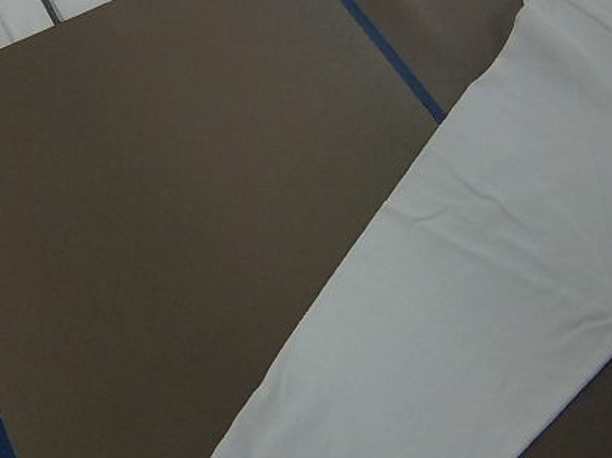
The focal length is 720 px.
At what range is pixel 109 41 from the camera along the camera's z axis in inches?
24.12

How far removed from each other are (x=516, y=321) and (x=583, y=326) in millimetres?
45

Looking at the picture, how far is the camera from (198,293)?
0.526 meters

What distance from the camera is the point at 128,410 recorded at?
1.613ft

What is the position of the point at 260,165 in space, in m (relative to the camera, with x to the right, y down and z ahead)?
(-0.036, -0.050, 0.570)

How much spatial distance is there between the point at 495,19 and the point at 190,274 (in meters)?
0.345

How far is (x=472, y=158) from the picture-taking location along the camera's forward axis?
57.9 centimetres

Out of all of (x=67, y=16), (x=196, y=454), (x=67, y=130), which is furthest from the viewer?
(x=67, y=16)

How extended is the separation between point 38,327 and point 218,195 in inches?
6.49

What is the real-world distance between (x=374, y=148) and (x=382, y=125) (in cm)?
2.3

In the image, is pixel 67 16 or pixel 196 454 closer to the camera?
pixel 196 454

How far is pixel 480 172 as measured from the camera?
574 millimetres

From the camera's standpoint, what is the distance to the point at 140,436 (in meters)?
0.485

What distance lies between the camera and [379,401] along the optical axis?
0.502 metres

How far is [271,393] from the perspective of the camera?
501mm

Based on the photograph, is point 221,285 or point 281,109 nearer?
point 221,285

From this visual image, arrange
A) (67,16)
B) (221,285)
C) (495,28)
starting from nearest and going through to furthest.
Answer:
(221,285), (495,28), (67,16)

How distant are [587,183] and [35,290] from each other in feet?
1.390

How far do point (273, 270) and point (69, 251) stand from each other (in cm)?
15.4

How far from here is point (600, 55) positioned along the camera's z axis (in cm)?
62.2

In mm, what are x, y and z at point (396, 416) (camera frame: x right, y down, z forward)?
(59, 124, 498)

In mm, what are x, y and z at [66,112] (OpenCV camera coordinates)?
(-199, -96, 581)

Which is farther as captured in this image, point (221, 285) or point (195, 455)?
point (221, 285)
